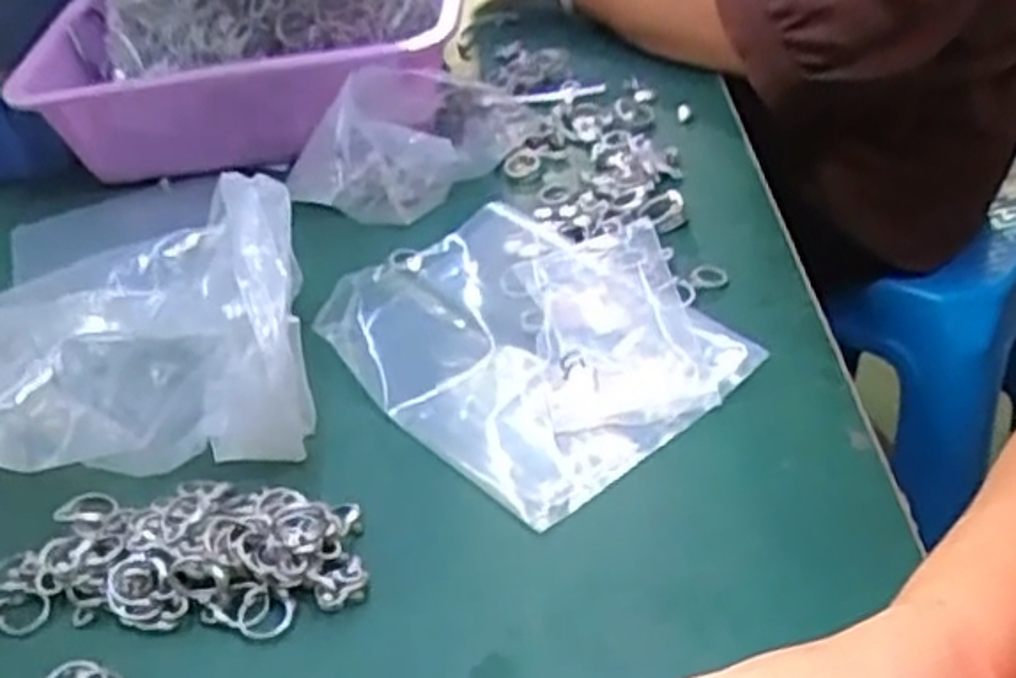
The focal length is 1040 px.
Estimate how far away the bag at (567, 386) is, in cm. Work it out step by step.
Edge pixels: (389, 256), (606, 490)
Physical span: about 16.6 cm
Span in pixels = sqrt((606 - 389)^2 + (490 - 256)^2) = 319 px
Depth = focal length * physical span / span in pixels = 1040 * 16.6 / 319 = 54.1 cm
